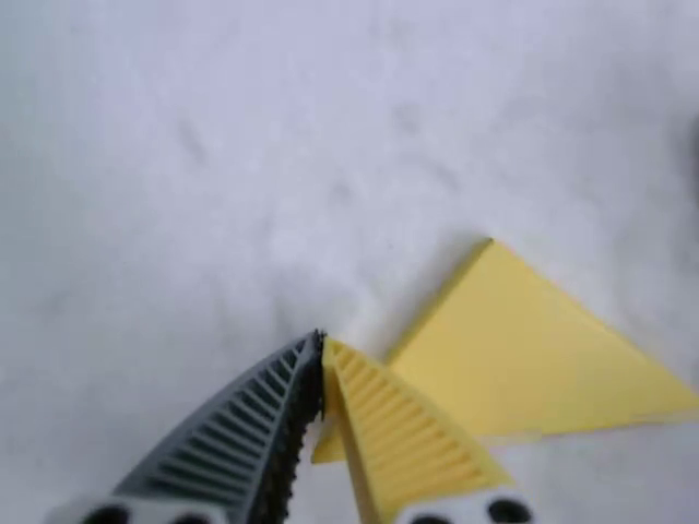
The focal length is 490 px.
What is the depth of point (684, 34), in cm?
11.3
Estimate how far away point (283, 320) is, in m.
0.12
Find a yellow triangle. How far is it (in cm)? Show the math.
Pixel: (506, 352)
Opposite edges: (504, 435), (594, 316)
Size in the image = sqrt((594 - 504)^2 + (435 - 316)^2) = 149 px
Actual size: about 3.5 cm
Distance from the camera = focal length * actual size / size in the image = 490 * 3.5 / 149 = 11.5 cm
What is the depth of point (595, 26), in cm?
11.3
